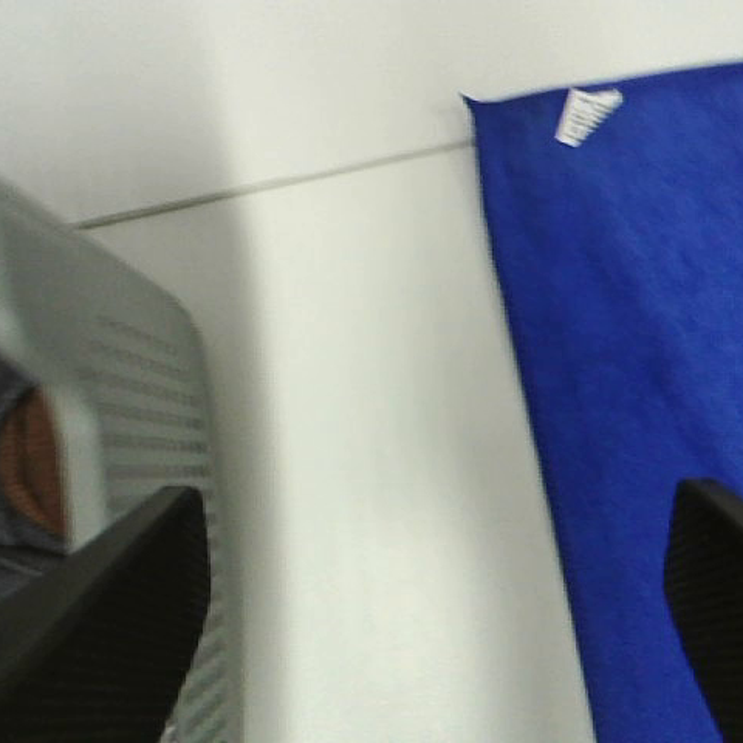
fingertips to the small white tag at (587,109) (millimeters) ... 323
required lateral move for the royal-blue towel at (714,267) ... right
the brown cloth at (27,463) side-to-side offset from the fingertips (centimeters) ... 17.0 to the left
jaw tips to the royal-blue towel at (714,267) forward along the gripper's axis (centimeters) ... 26.5
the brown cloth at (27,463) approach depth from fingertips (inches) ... 7.4
